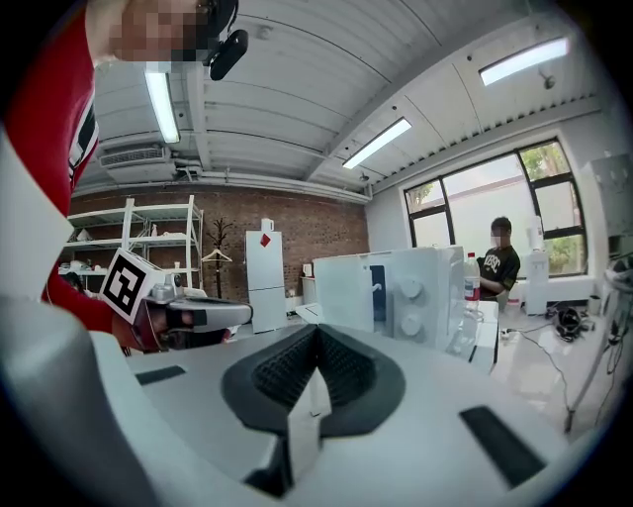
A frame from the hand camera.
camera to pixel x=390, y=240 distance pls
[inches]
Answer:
Around 129.0 inches.
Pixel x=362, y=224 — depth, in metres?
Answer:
Around 3.757 metres.
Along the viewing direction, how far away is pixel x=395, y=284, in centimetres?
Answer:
Around 27.6 centimetres.
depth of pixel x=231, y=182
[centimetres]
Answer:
Around 213.8 centimetres.
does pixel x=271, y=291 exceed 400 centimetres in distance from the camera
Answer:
No.
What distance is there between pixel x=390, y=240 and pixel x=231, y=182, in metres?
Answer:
Around 3.415 metres.
